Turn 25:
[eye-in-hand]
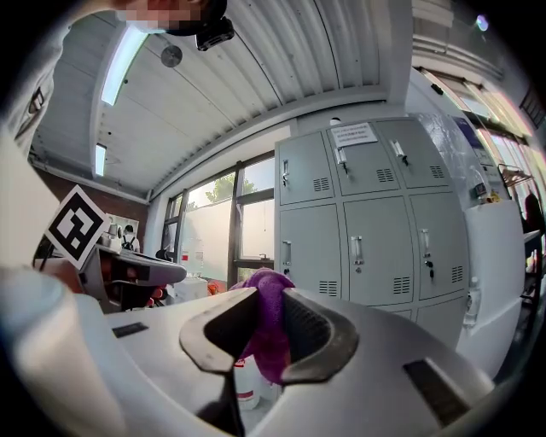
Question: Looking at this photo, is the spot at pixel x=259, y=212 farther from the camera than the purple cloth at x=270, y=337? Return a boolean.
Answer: True

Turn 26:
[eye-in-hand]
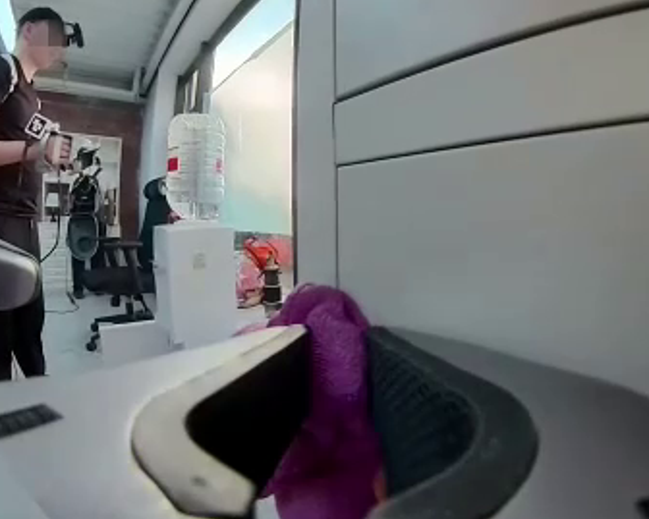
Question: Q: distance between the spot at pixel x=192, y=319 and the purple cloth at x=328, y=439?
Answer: 1.19 m

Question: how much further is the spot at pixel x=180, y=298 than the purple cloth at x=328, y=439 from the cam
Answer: 1.00 m

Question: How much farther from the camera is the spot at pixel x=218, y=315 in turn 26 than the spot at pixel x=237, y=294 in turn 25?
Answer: 1.14 m

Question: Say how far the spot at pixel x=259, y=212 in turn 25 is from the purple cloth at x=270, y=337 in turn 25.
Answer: 1.50 m

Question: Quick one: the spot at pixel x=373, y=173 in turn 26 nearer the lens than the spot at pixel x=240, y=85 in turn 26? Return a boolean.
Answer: True

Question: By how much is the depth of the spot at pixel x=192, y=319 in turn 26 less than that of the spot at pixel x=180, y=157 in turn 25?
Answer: 0.86 m

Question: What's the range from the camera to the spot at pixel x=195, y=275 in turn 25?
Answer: 1.27 m

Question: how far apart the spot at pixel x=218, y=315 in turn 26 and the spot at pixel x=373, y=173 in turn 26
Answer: 1.24 m

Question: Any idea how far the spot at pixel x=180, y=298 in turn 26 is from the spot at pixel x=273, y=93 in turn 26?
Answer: 1.20 m

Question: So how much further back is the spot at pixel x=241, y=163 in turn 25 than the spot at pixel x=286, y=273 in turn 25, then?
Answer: 1.36 m

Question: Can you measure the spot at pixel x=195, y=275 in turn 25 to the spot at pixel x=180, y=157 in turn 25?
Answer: 2.20 m

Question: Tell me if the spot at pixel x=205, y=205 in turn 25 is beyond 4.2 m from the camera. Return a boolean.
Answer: False

